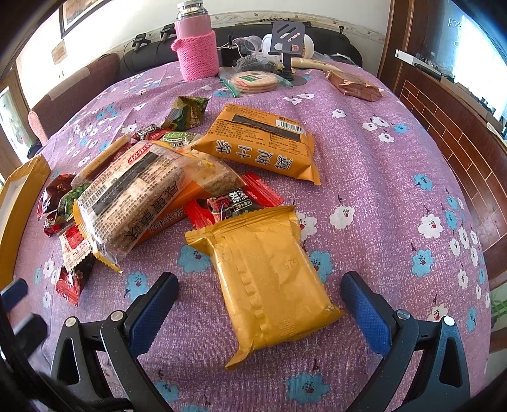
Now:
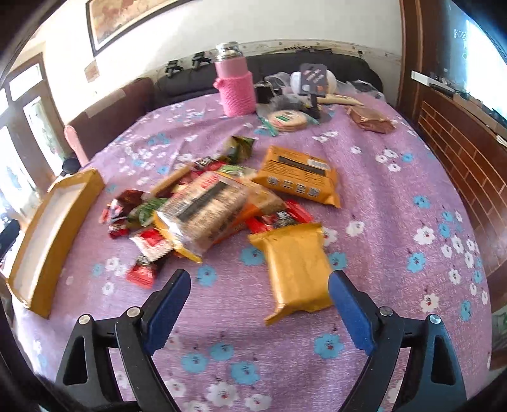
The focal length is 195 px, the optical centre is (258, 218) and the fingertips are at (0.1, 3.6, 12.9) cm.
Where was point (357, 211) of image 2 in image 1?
[344, 193]
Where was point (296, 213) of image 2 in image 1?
[257, 191]
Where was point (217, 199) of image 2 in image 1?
[141, 178]
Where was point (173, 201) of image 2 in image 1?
[94, 185]
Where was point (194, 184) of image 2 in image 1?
[121, 159]
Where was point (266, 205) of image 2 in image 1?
[213, 182]
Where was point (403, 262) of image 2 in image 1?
[406, 263]
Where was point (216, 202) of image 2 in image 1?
[139, 182]
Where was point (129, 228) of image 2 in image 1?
[61, 224]
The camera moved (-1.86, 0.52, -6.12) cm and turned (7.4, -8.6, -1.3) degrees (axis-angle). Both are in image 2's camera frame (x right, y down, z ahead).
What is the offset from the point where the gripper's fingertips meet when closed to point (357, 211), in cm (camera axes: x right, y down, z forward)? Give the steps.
In image 1: (344, 193)
Lens distortion: too large to triangulate
Depth ≈ 19.1 cm
Right of the camera ≈ 10.6 cm
Down from the camera ≈ -0.7 cm
Offset = (right, down, depth) - fingertips = (10.6, -0.7, 19.1) - (0.1, 3.6, 12.9) = (10.5, -4.3, 6.2) cm
If I closed now, would that point be between the fingertips? no
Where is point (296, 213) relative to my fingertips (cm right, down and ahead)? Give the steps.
In image 1: (257, 191)
Lens distortion: small
Without the rotation = (257, 191) rotated by (-7.4, 8.6, 1.3) degrees = (287, 217)
Parallax in x = 287 - 296 = -9 px, too small to triangulate
Depth ≈ 20.0 cm
Right of the camera = (x - centre x) * depth / focal length = (296 - 258) * 20.0 / 195 = 3.9 cm
Down from the camera = (y - centre y) * depth / focal length = (213 - 218) * 20.0 / 195 = -0.5 cm
Offset = (right, down, depth) - fingertips = (3.9, -0.5, 20.0) - (0.1, 3.6, 12.9) = (3.8, -4.1, 7.1) cm
If I closed now, would that point be between the fingertips? no
